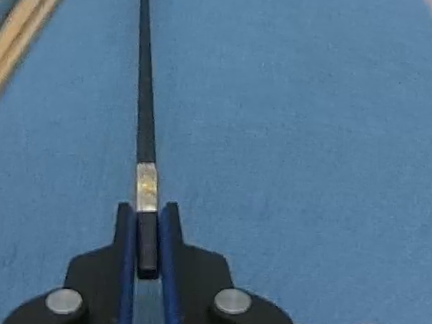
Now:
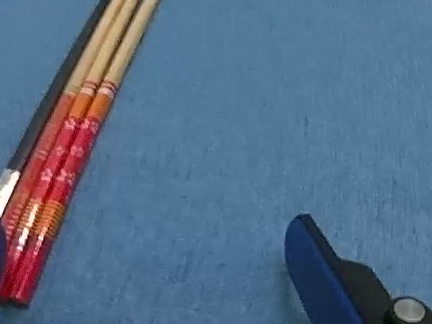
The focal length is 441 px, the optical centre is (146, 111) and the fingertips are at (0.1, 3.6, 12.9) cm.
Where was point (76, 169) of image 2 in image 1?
out of view
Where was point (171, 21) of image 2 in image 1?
[46, 55]
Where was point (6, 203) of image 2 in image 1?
out of view
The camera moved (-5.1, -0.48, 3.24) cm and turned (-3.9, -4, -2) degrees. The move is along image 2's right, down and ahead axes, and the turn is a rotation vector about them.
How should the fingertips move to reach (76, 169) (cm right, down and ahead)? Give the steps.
Match in image 1: out of view, so can't triangulate
Estimated depth ≈ 14.7 cm
Right of the camera = (x − centre x) × depth / focal length = (76 − 146) × 14.7 / 441 = -2.3 cm
Down from the camera = (y − centre y) × depth / focal length = (169 − 111) × 14.7 / 441 = 1.9 cm
Offset = (right, down, depth) − fingertips = (-2.3, 1.9, 14.7) − (0.1, 3.6, 12.9) = (-2.4, -1.7, 1.8) cm
Between the fingers? no
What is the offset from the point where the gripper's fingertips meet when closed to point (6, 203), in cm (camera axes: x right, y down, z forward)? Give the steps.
Match in image 1: out of view, so can't triangulate
Estimated depth ≈ 13.8 cm
Right of the camera ≈ -4.6 cm
Down from the camera ≈ 3.0 cm
Offset = (right, down, depth) − fingertips = (-4.6, 3.0, 13.8) − (0.1, 3.6, 12.9) = (-4.7, -0.6, 0.9) cm
Between the fingers? maybe
